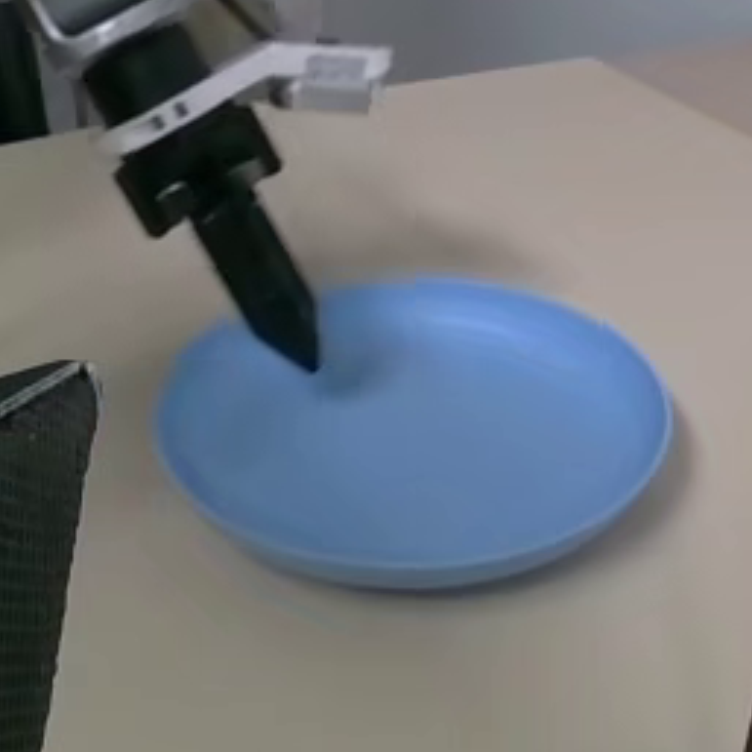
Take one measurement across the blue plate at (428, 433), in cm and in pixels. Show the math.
Real size ≈ 17.7 cm
Edges: (169, 464), (669, 406)
Apparent size = √((669 - 169)² + (464 - 406)²) = 503 px
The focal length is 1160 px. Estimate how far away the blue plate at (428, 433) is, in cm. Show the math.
Depth = focal length × real size / apparent size = 1160 × 17.7 / 503 = 40.8 cm
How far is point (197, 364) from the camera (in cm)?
44.0
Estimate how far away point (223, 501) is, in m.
0.385
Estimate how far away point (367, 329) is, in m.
0.479
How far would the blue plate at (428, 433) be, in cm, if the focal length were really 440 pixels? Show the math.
Depth = focal length × real size / apparent size = 440 × 17.7 / 503 = 15.5 cm
